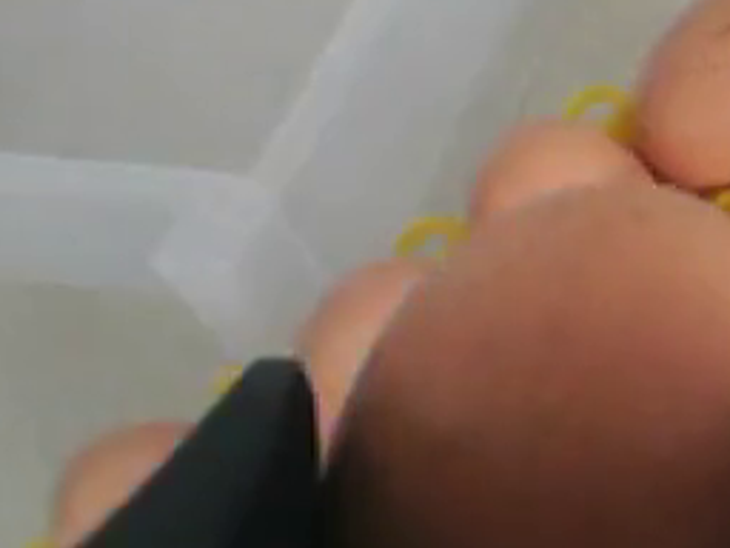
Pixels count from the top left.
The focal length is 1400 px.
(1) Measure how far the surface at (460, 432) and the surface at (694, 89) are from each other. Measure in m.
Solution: ~0.195 m
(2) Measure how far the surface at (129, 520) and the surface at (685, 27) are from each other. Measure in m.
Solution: Roughly 0.228 m.
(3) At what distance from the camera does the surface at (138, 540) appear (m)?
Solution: Estimated at 0.094 m.
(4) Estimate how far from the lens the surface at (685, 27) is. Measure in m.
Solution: About 0.298 m.
